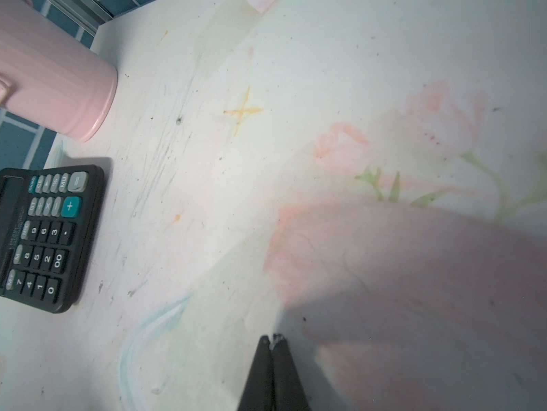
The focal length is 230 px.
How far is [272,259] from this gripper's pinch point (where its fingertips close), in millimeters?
34

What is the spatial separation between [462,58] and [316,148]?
63 mm

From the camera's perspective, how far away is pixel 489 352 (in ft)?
0.227

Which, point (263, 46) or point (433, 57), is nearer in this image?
point (433, 57)

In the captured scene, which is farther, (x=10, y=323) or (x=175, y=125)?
(x=10, y=323)

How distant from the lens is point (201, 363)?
0.379ft

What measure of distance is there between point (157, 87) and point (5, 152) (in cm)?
30.6

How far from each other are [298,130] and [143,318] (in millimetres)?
143

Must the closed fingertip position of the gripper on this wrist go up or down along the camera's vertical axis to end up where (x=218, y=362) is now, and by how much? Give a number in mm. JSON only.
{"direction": "down", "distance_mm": 19}

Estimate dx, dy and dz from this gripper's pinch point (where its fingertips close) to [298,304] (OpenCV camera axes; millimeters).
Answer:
(13, -13, 6)

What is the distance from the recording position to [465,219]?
8.0 centimetres

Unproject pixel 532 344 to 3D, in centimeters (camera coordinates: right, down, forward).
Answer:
(7.3, 3.6, 6.6)

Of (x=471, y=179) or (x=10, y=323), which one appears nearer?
(x=471, y=179)

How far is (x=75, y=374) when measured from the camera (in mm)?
166

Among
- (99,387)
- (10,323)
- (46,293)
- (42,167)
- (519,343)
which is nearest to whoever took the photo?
(519,343)

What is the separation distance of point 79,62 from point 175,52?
0.098 metres

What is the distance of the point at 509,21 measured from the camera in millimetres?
89

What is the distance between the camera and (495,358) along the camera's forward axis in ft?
0.224

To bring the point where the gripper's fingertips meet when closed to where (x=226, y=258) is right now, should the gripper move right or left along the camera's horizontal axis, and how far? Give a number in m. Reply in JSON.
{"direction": "left", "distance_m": 0.023}

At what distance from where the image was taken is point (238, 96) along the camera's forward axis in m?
0.150

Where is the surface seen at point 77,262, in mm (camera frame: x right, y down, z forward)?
(-162, 44, 184)

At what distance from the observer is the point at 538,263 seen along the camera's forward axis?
69mm

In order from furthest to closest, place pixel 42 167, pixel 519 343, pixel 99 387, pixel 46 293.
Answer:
pixel 42 167, pixel 46 293, pixel 99 387, pixel 519 343

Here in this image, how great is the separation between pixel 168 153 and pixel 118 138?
8.6cm

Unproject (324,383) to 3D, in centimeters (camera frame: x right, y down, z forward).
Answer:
(1.9, 6.4, 8.7)

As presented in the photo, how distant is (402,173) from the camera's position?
0.093 metres
